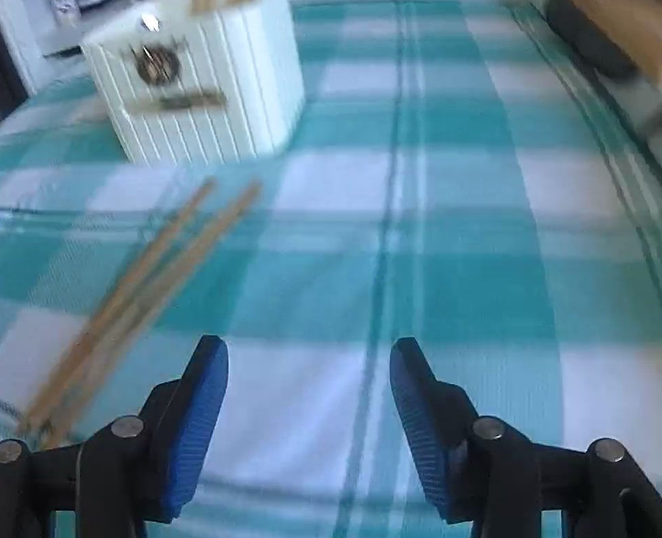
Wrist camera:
1. depth of the point at (234, 283)
Report lengths in cm. Leave out the unit.
24.8
2. How far would I have to move to get from the point at (494, 294) to the point at (362, 158) in a straight line? Report lengths in cm. Leave out the unit.
15.0
3. Estimate how far the point at (289, 92) lies from the point at (638, 299) in the physical scene. Report lengths in cm. Leave out the unit.
30.1
4. Report the depth difference of the point at (352, 11) with respect to the point at (362, 158). Report lengths in cm. Leave out the unit.
25.2
